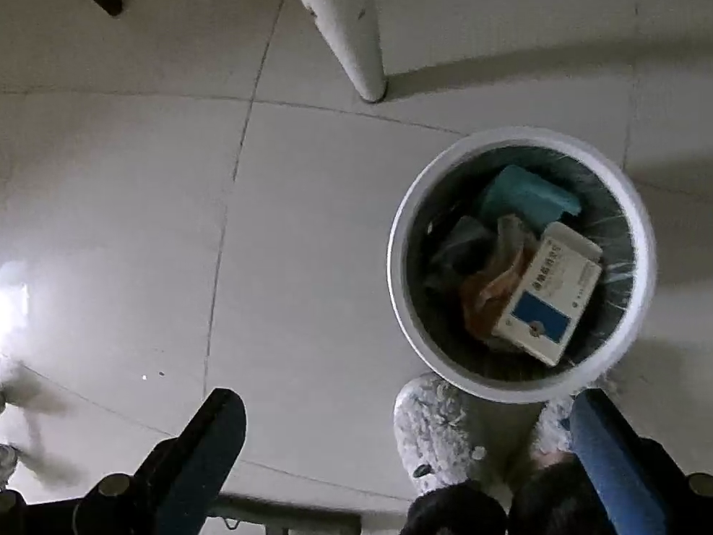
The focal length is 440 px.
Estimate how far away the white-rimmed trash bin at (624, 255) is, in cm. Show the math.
Physical size ~ 25.1 cm
Edge pixels: (472, 393), (568, 136)
Apparent size = sqrt((568 - 472)**2 + (393 - 136)**2) = 274 px
Depth = focal length * physical size / apparent size = 440 * 25.1 / 274 = 40.3 cm
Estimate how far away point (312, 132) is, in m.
0.648
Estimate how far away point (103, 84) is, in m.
0.650
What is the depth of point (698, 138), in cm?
63.1
